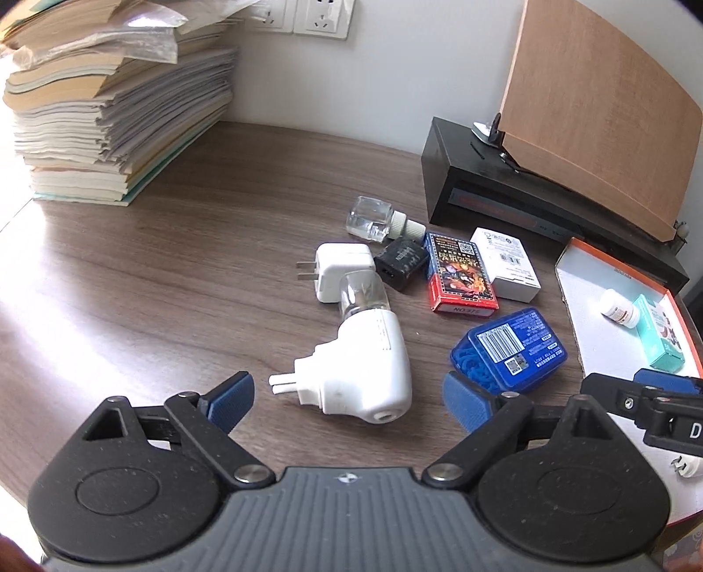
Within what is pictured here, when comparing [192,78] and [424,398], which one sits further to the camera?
[192,78]

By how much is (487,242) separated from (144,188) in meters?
0.391

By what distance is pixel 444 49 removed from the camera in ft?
1.209

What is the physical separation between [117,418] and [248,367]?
131 millimetres

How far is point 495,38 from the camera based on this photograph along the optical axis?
0.336m

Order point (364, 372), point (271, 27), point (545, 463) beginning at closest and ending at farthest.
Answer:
point (545, 463) < point (364, 372) < point (271, 27)

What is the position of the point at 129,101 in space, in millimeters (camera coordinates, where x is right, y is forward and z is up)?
(-221, 228, 199)

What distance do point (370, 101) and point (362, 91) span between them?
22 mm

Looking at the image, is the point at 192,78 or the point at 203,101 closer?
the point at 192,78

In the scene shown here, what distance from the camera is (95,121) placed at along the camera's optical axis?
20.4 centimetres

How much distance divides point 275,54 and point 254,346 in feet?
1.503

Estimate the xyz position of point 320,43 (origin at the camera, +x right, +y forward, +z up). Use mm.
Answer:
(-45, 384, 389)

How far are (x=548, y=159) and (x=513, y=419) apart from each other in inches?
14.75

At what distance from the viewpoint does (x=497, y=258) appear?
0.974 ft

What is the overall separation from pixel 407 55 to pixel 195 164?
343 mm

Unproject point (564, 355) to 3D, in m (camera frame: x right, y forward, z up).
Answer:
(0.174, 0.221, -0.045)

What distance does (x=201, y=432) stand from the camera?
0.074 metres

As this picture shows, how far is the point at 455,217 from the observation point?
0.380 meters

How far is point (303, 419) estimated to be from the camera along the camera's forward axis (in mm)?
192

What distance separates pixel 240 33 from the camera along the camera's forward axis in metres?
0.369

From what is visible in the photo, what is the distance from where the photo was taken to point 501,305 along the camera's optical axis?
0.292 m

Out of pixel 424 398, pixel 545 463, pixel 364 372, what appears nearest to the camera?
pixel 545 463

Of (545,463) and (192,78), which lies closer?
(545,463)
